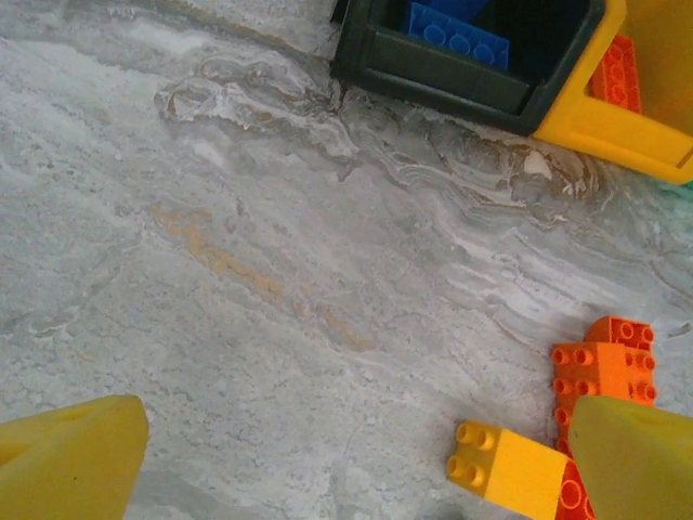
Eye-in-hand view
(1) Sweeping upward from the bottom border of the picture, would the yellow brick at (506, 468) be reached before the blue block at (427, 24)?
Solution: Yes
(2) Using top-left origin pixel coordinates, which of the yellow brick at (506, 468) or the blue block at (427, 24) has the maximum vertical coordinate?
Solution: The yellow brick
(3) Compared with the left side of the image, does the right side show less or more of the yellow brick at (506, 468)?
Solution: More
